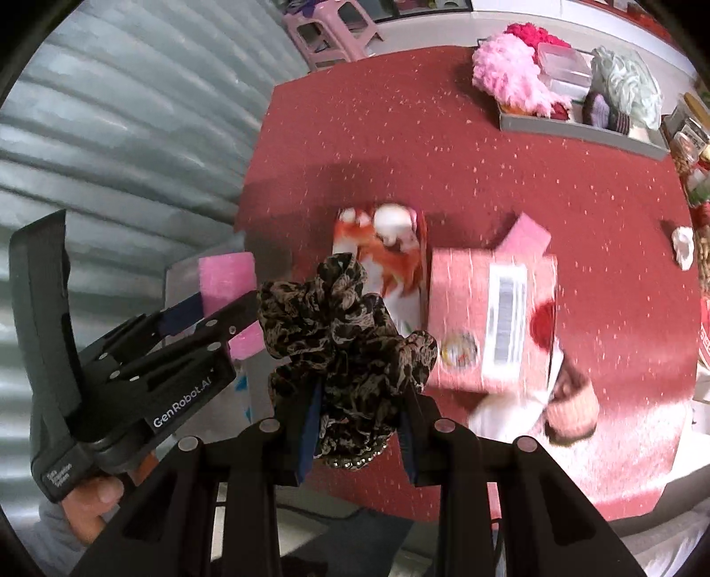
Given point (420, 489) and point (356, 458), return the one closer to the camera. Point (356, 458)
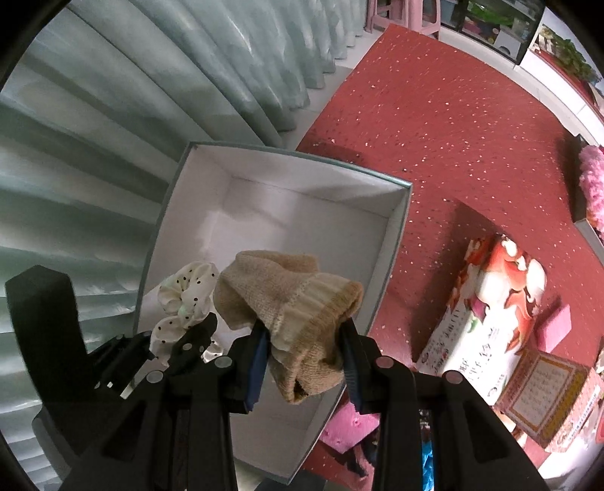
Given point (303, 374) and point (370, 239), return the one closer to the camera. Point (303, 374)
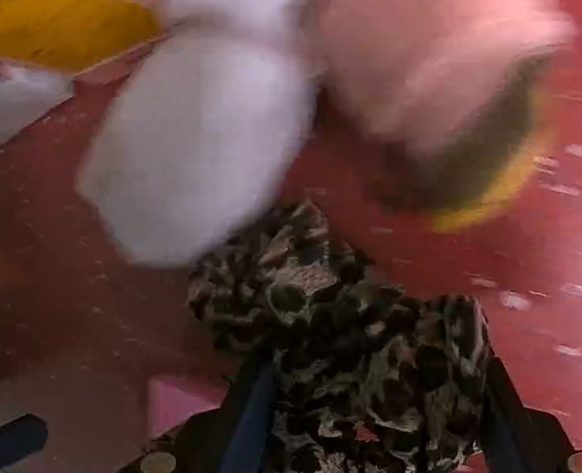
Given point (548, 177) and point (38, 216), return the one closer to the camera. Point (548, 177)
